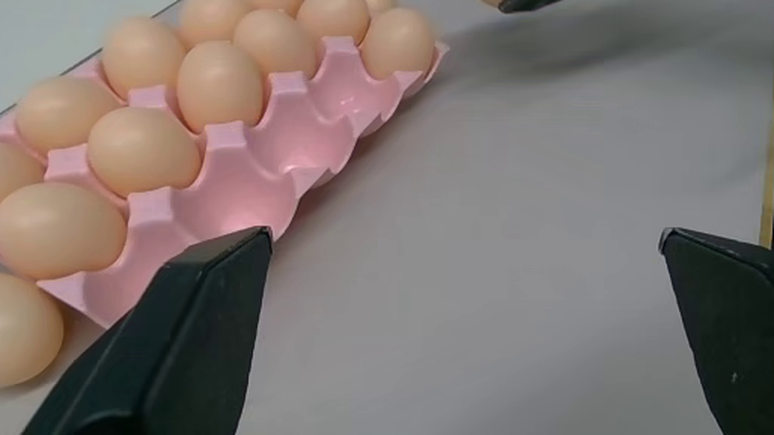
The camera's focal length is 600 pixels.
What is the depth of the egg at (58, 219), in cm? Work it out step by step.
Real size ~ 3.6 cm
Opposite edges: (58, 182), (58, 277)
Apparent size = 277 - 182 = 95 px
Depth = focal length * real size / apparent size = 600 * 3.6 / 95 = 22.7 cm
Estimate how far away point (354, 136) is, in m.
0.272
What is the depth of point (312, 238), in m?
0.275
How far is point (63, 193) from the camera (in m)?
0.222
